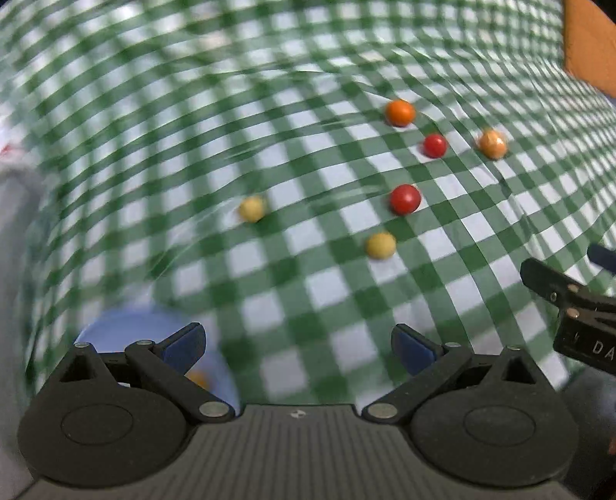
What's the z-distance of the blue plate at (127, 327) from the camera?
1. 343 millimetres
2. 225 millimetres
2

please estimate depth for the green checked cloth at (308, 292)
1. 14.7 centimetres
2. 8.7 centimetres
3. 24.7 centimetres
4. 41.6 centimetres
3

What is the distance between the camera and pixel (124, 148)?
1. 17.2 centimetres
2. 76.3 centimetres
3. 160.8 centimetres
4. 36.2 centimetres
4

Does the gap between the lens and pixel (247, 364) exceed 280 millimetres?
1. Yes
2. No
2

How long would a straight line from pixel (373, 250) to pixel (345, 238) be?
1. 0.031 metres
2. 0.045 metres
1

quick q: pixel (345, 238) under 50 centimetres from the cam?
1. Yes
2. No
1

